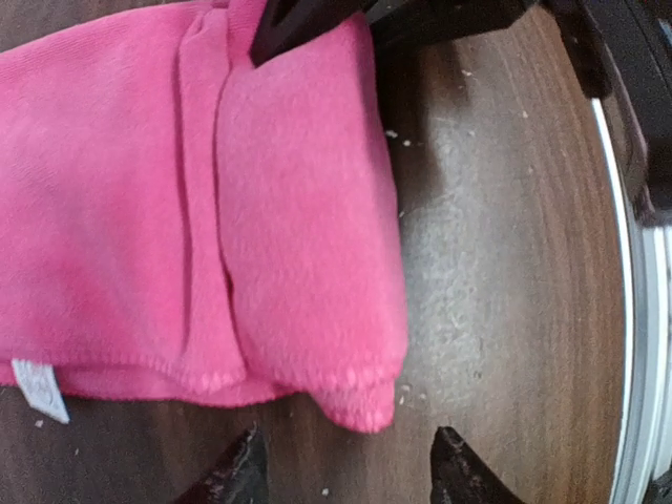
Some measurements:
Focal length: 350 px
**Quick sanity check: the spot at (494, 131) more than 8.1 centimeters out from the camera?**
yes

**Quick sanity check: the spot at (331, 373) more than 5 centimeters out from the camera?**
yes

**Quick sanity check: the spot at (492, 214) more than 6 centimeters out from the camera?**
yes

**Quick sanity check: the spot at (486, 382) more than 7 centimeters out from the camera?**
yes

